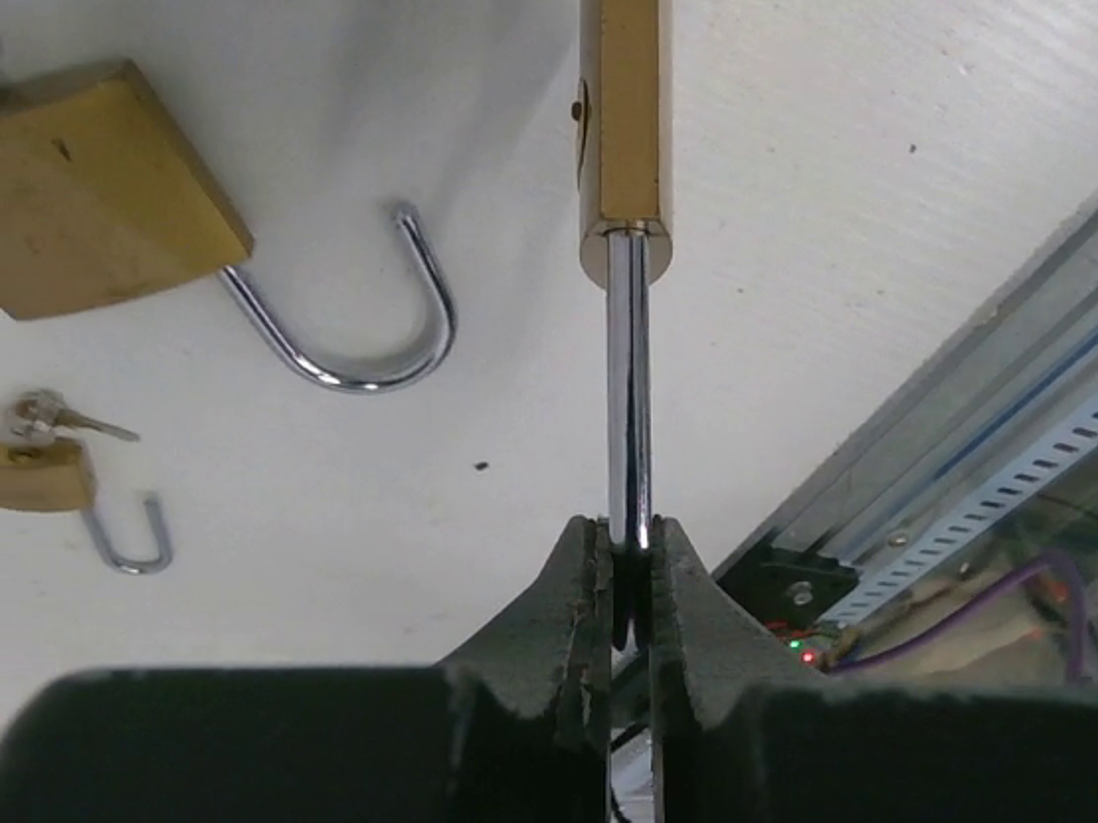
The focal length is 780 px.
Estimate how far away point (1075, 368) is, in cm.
31.1
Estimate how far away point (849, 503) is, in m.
0.36
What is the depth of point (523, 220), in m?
0.22
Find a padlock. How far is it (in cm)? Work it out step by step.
Position in the image: (115, 214)
Edge pixels: (75, 69), (132, 297)
Span in pixels = sqrt((132 - 75)^2 + (297 - 69)^2) = 235 px
True span ≈ 5.4 cm
Distance = focal length * true span / span in pixels = 780 * 5.4 / 235 = 17.9 cm
